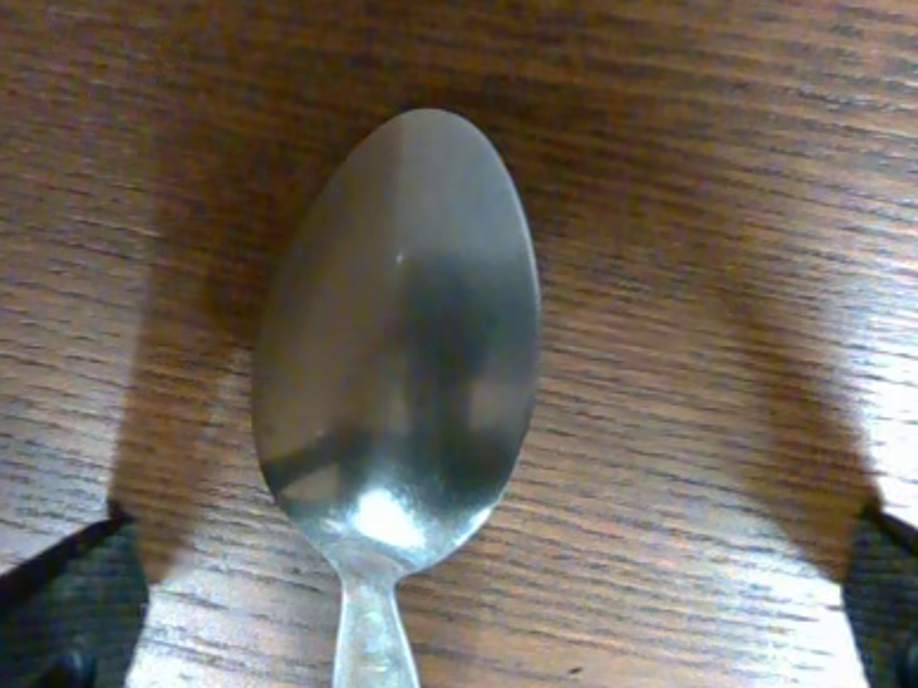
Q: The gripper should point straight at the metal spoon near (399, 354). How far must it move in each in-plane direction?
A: 0.8 cm to the left, then 3.4 cm up
